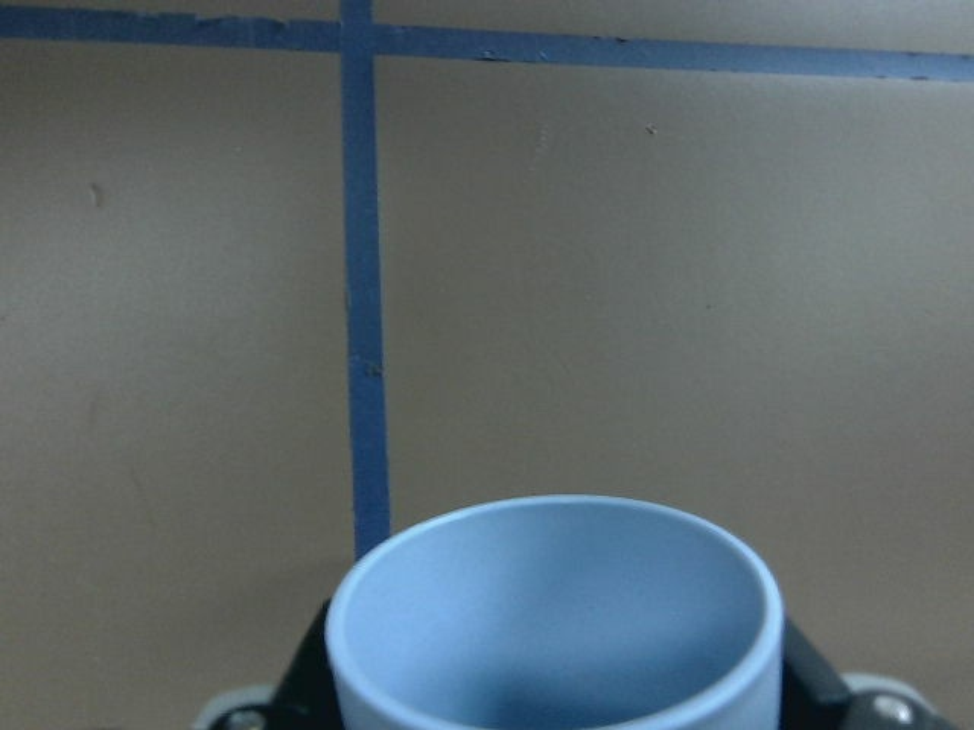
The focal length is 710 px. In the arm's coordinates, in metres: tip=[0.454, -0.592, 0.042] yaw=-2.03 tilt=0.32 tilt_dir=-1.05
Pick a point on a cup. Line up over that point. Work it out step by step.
Cup: at (563, 612)
Where the gripper would land: (542, 621)
Error right in the image ≈ 0.004 m
Error up in the image ≈ 0.002 m
Image right, in the arm's axes = (cos(yaw), sin(yaw)) = (cos(-2.03), sin(-2.03)) = (-0.443, -0.896)
Image up, in the arm's axes = (-sin(yaw), cos(yaw)) = (0.896, -0.443)
Move = error right · image right + error up · image up = 0.004 · (-0.443, -0.896) + 0.002 · (0.896, -0.443) = (0.000, -0.004) m
Goal = tip + move = (0.454, -0.592) + (0.000, -0.004) = (0.454, -0.596) m
Length of the move = √(0.000² + (-0.004)²) = 0.004 m
Already lined up (within 0.02 m)? 0.004 < 0.02, so yes
